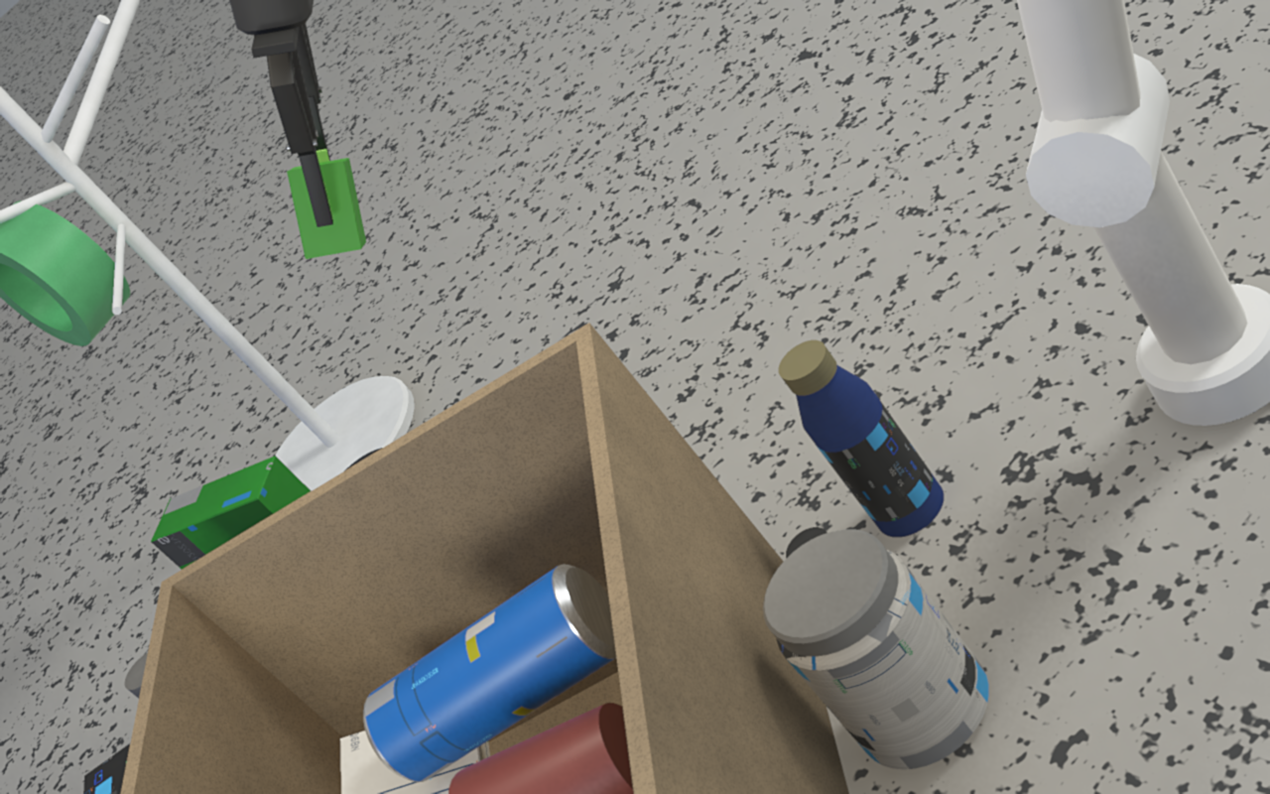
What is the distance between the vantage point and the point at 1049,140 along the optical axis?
2.737 feet

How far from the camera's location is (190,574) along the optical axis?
3.265 ft

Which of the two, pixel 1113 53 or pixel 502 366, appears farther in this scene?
pixel 502 366

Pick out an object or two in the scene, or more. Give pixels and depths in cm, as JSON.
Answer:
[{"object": "can", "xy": [491, 674], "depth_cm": 84.3}]

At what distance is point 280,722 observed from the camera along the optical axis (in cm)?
102.5

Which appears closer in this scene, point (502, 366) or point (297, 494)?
point (297, 494)

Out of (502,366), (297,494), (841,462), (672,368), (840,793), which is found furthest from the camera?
(502,366)

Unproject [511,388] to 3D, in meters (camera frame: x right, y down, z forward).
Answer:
(-0.067, -0.005, 0.944)

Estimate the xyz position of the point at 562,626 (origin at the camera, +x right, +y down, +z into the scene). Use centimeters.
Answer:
(-3.5, 11.0, 82.9)

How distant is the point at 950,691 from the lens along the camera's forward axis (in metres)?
0.863

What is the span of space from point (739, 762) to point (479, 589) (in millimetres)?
292

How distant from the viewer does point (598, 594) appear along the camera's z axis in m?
0.863

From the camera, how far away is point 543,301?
1462 mm

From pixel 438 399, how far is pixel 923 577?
577mm

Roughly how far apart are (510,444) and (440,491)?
0.051 meters

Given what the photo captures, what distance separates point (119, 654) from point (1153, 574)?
0.906m

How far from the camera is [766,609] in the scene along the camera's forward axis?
0.862m

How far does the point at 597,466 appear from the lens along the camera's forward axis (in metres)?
0.836
